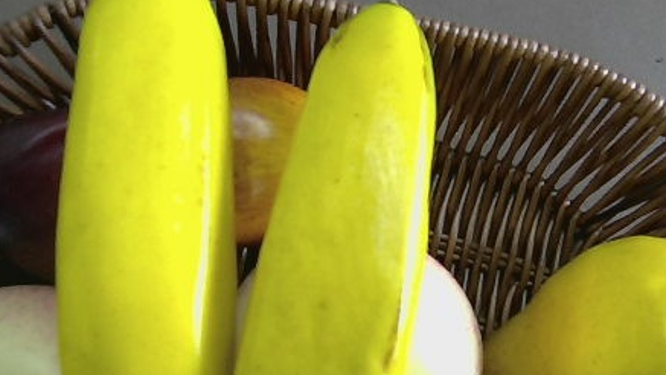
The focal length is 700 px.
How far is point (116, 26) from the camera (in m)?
0.17
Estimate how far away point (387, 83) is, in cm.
17.1
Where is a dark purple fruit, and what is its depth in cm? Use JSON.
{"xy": [12, 171], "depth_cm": 20.3}
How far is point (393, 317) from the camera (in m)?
0.15
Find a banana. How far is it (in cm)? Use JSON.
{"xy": [145, 238], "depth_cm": 15.8}
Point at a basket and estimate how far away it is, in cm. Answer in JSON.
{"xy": [561, 159], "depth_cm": 24.7}
